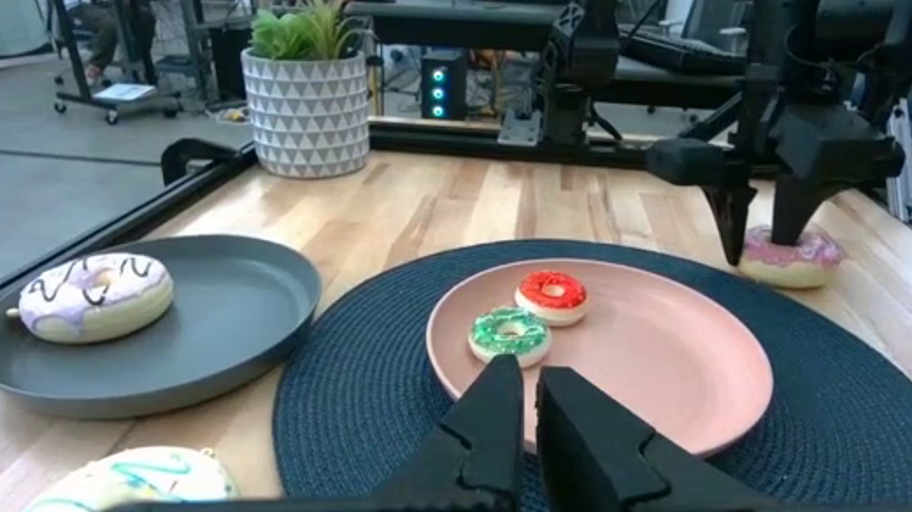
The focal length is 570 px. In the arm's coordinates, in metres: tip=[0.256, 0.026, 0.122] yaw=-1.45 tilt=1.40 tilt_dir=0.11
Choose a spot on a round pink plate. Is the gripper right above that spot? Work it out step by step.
Round pink plate: pixel (660, 346)
Going straight down, the gripper lands: below the picture
Offset right in the picture ≈ 0.110 m
Offset up in the picture ≈ 0.215 m
Picture right, in the arm's axes = (cos(yaw), sin(yaw)) = (cos(-1.45), sin(-1.45)) = (0.121, -0.993)
Picture up, in the arm's axes = (-sin(yaw), cos(yaw)) = (0.993, 0.121)
Move = offset right · picture right + offset up · picture up = 0.110 · (0.121, -0.993) + 0.215 · (0.993, 0.121) = (0.227, -0.083) m
New position = tip + move = (0.256, 0.026) + (0.227, -0.083) = (0.483, -0.057) m
Distance to move = √(0.227² + (-0.083)²) = 0.242 m
Lined up (within 0.02 m)? 0.242 ≥ 0.02, so no
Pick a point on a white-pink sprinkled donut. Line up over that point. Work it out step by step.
White-pink sprinkled donut: pixel (784, 267)
Going straight down, the gripper lands: below the picture
Offset right in the picture ≈ 0.246 m
Offset up in the picture ≈ 0.330 m
Picture right, in the arm's axes = (cos(yaw), sin(yaw)) = (cos(-1.45), sin(-1.45)) = (0.121, -0.993)
Picture up, in the arm's axes = (-sin(yaw), cos(yaw)) = (0.993, 0.121)
Move = offset right · picture right + offset up · picture up = 0.246 · (0.121, -0.993) + 0.330 · (0.993, 0.121) = (0.357, -0.204) m
New position = tip + move = (0.256, 0.026) + (0.357, -0.204) = (0.613, -0.178) m
Distance to move = √(0.357² + (-0.204)²) = 0.411 m
Lined up before moving (within 0.02 m)? 0.411 ≥ 0.02, so no
